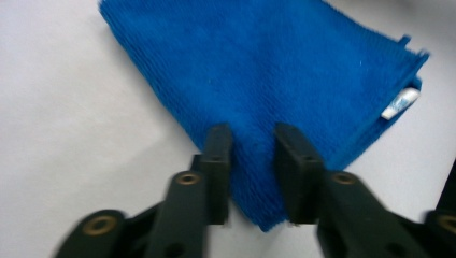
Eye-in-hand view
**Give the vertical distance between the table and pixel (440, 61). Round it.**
Roughly 0 cm

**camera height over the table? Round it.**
Roughly 12 cm

